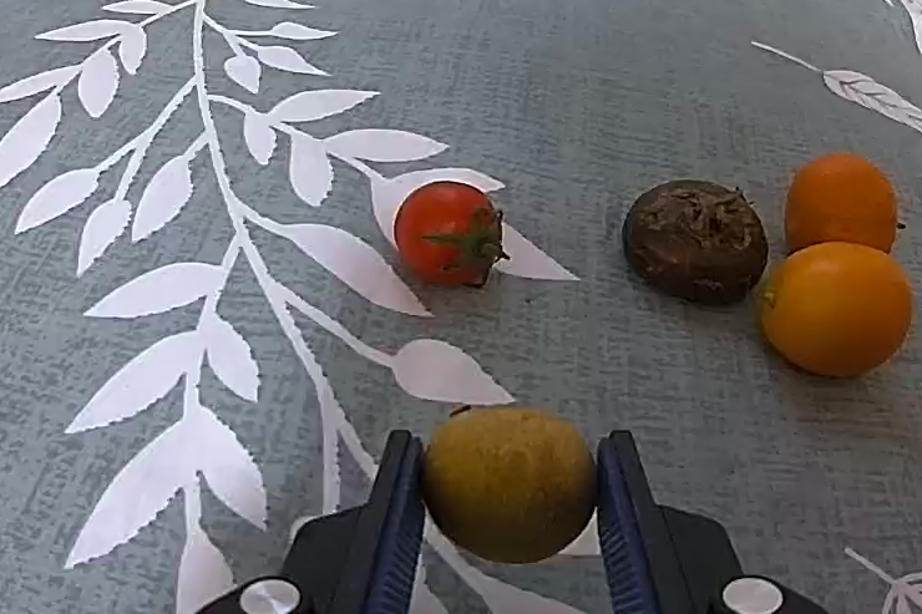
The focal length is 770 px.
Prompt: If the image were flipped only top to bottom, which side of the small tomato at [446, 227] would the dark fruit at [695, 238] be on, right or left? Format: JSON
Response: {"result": "right"}

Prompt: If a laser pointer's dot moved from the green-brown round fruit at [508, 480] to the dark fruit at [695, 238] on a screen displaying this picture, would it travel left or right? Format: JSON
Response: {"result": "right"}

